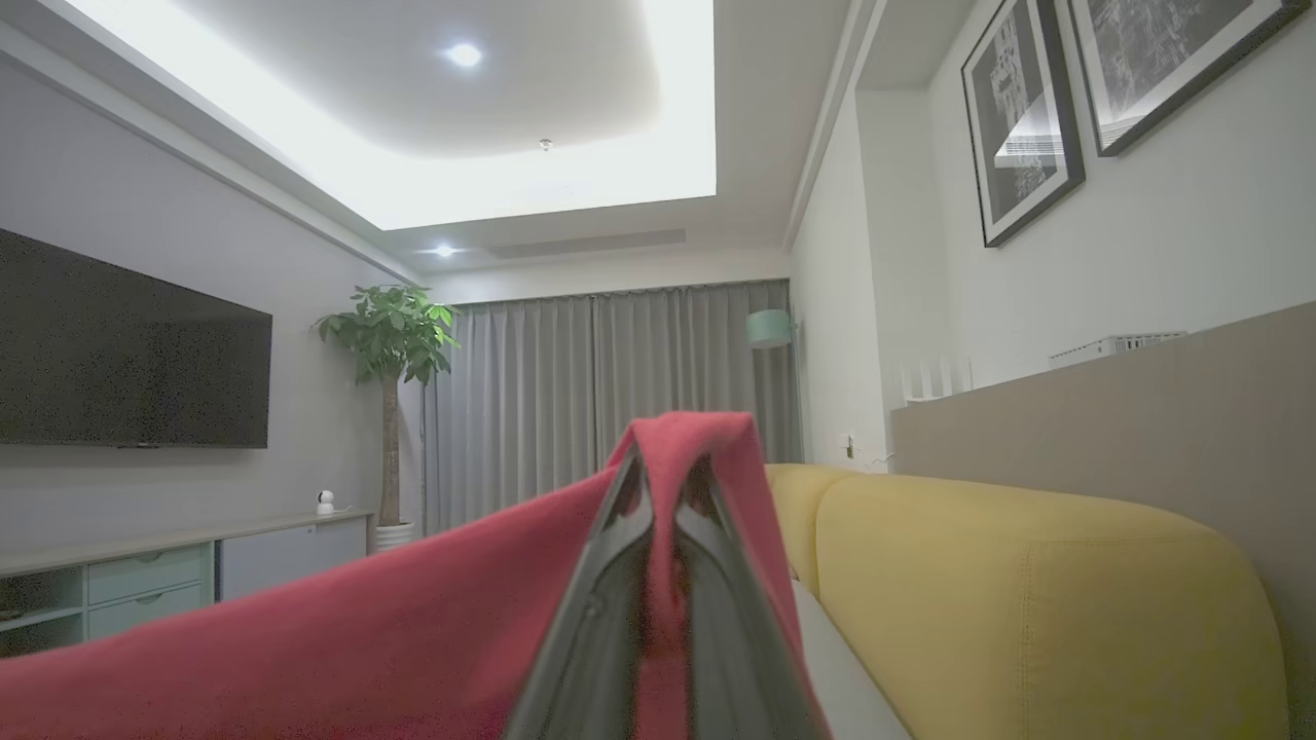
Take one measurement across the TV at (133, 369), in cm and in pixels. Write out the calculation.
Actual size ≈ 70.5 cm
Edges: (132, 446), (136, 273)
Apparent size = √((136 − 132)² + (446 − 273)²) = 173 px
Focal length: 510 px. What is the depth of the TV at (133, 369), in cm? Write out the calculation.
Depth = focal length × actual size / apparent size = 510 × 70.5 / 173 = 207.8 cm
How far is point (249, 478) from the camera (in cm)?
255.7
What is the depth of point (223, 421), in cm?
233.6
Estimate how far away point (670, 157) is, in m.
3.014
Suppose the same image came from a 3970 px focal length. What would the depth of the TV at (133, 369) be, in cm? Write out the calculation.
Depth = focal length × actual size / apparent size = 3970 × 70.5 / 173 = 1617.8 cm
